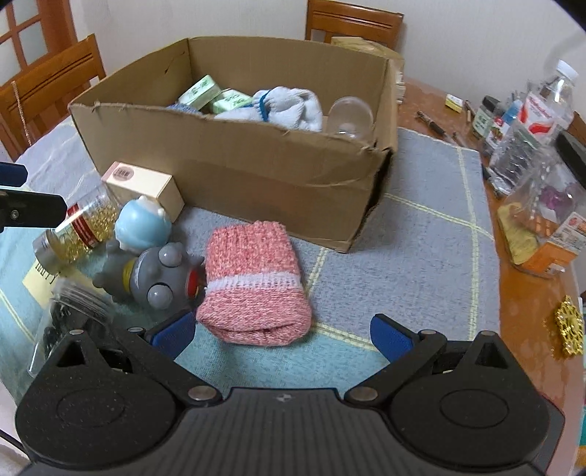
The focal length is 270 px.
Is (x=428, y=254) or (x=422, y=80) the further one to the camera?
(x=422, y=80)

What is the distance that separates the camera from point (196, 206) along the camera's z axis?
23.8 centimetres

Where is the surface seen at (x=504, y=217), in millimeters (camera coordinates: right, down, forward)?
(264, -40, 244)

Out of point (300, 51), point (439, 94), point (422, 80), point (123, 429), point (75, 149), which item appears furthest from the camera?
point (422, 80)

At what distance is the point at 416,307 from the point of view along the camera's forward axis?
7.55 inches

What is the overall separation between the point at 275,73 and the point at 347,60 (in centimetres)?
9.7

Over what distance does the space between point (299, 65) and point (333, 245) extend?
24.0 centimetres

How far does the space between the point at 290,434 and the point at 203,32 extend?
1.536 meters

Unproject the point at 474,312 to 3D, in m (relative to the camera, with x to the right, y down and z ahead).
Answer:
(0.164, 0.053, 0.187)

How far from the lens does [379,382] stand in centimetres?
6.1

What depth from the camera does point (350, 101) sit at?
10.56 inches

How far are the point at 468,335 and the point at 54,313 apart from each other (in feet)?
1.011

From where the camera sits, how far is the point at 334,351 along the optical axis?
0.174 meters

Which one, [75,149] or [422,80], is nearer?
[75,149]

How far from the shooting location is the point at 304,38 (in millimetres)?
918

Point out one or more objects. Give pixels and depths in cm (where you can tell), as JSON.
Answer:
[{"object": "blue toy", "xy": [143, 223], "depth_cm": 17.9}, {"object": "gold ornament", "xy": [570, 326]}, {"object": "pink knitted sock", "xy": [255, 289], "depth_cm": 16.0}, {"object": "clear cup", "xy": [350, 117]}, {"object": "grey toy", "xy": [154, 276], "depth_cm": 15.9}, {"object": "cardboard box", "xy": [234, 172], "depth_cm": 17.7}]

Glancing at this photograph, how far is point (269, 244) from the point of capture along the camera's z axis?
181mm

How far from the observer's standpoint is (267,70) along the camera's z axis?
30.4 centimetres
